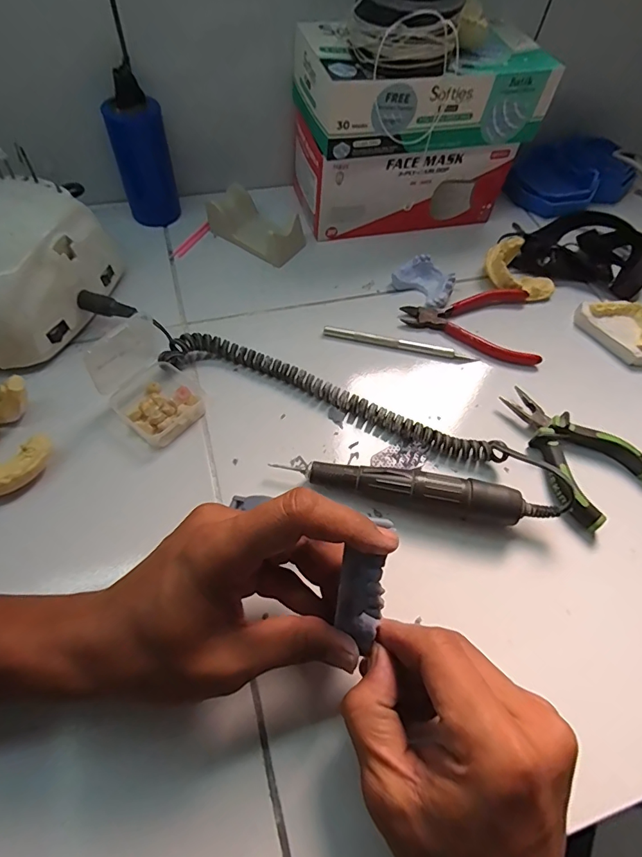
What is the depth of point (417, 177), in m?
0.44
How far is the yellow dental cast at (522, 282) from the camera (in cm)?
45.6
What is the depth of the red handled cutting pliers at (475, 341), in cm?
42.4
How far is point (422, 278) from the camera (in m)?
0.43
